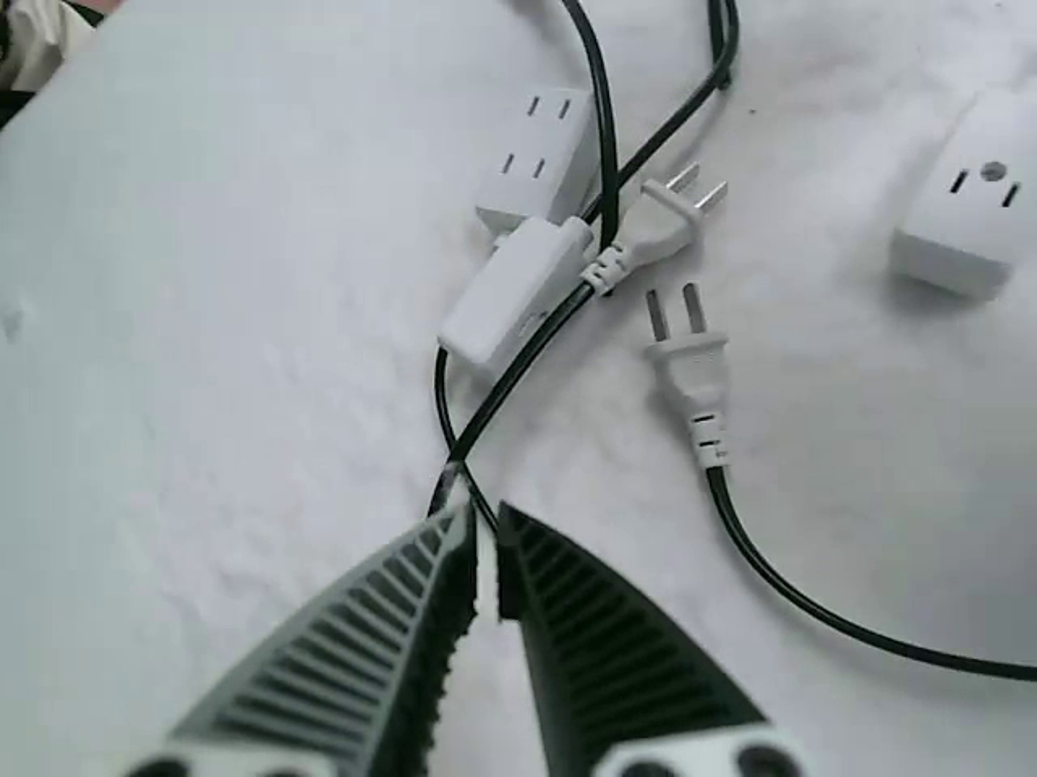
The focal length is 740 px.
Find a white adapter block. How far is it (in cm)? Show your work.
Position in the image: (511, 301)
Edges: (459, 358), (577, 218)
Span in pixels = √((577 − 459)² + (358 − 218)²) = 183 px
True span ≈ 5.1 cm
Depth = focal length × true span / span in pixels = 740 × 5.1 / 183 = 20.6 cm
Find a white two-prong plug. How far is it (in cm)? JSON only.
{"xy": [689, 366], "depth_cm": 19.8}
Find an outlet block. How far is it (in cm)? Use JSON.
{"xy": [535, 146], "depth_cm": 21.8}
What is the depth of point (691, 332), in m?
0.200
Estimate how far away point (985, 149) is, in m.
0.181
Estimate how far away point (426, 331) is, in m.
0.231
